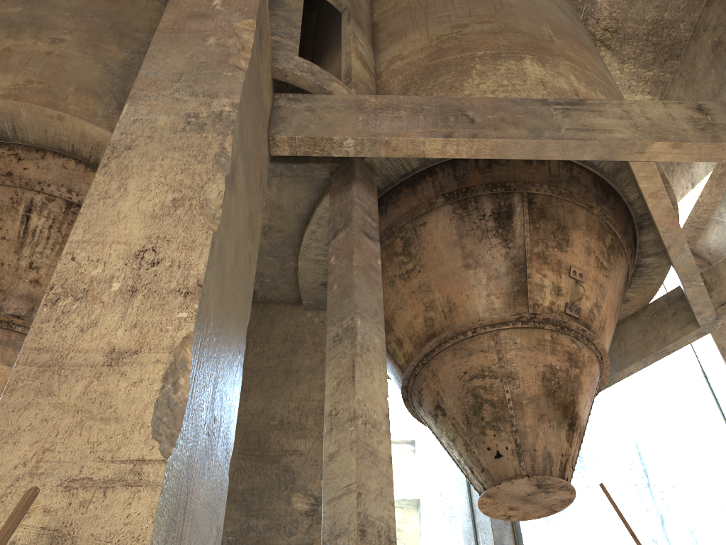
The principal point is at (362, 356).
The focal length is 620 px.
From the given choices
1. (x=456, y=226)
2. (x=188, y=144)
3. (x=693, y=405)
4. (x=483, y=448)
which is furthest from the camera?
(x=693, y=405)

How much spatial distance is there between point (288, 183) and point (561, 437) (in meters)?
3.47

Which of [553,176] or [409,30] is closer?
[553,176]

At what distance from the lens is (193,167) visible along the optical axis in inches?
121

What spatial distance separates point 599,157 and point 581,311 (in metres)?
1.31

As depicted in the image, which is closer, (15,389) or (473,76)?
(15,389)

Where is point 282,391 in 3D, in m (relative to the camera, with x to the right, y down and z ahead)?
(-0.85, 0.36, 6.57)

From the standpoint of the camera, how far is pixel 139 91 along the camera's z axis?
3.53 meters

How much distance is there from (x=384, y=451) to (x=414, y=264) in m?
2.41

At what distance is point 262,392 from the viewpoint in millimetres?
6553

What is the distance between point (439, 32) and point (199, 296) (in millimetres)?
5204

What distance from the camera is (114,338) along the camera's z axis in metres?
2.38

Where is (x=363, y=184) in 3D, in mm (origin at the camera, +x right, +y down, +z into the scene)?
(3, -1531, 5530)

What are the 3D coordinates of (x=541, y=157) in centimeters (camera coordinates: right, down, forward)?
(144, -162, 505)

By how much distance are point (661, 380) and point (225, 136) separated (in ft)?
88.0

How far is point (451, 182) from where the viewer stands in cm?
574

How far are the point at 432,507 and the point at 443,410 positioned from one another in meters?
40.2

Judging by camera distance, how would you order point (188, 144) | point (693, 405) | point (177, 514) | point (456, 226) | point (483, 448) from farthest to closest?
point (693, 405), point (456, 226), point (483, 448), point (188, 144), point (177, 514)

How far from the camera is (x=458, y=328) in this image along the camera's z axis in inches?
216

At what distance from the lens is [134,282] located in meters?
2.57

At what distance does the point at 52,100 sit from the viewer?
5411mm

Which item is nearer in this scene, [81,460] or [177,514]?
[81,460]

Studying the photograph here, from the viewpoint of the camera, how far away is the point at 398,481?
152 feet
